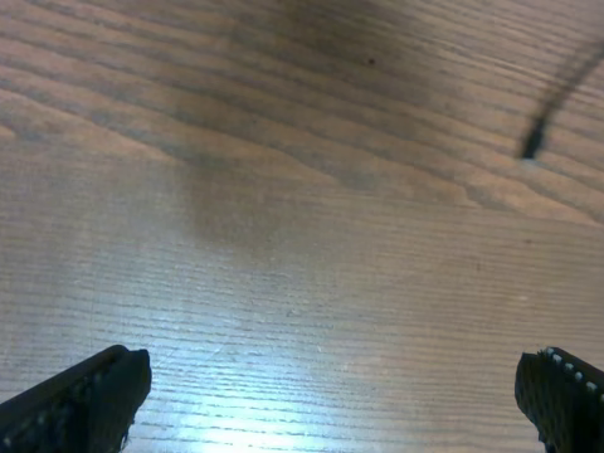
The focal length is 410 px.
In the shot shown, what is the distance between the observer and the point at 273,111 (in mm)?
223

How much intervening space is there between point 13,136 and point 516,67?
27.9cm

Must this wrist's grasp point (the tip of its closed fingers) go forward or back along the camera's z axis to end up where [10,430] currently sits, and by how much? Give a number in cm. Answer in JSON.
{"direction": "back", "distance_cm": 3.1}

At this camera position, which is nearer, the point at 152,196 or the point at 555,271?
the point at 152,196

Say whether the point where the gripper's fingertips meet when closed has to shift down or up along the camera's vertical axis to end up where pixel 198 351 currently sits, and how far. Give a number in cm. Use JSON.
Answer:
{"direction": "down", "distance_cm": 3.2}

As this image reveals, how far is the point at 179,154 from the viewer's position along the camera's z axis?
21.6 centimetres

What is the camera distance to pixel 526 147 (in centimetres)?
24.7

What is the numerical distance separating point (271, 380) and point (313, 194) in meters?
0.105

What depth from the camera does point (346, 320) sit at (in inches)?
9.11

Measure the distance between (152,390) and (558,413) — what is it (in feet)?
0.633

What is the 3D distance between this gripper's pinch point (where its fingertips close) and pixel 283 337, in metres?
0.135

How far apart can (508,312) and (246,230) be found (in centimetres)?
17.0

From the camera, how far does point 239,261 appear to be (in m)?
0.222

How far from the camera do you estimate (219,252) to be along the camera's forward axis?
22.0 centimetres

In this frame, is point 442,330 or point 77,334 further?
point 442,330

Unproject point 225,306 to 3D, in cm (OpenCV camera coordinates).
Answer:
(-4.0, 4.2, 22.1)

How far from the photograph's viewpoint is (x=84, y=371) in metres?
0.081

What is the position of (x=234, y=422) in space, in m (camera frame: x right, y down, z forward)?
(-0.036, 0.106, 0.223)

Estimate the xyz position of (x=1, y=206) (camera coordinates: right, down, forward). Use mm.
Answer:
(-141, -9, 204)

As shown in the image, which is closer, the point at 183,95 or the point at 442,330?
the point at 183,95

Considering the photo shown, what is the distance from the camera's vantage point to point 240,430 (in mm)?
224

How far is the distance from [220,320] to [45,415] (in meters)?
0.152

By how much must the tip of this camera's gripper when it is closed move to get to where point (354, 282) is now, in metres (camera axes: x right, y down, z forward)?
(0.023, -0.002, 0.137)

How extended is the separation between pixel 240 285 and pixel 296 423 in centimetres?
8.4

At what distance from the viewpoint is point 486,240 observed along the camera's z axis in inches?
9.60
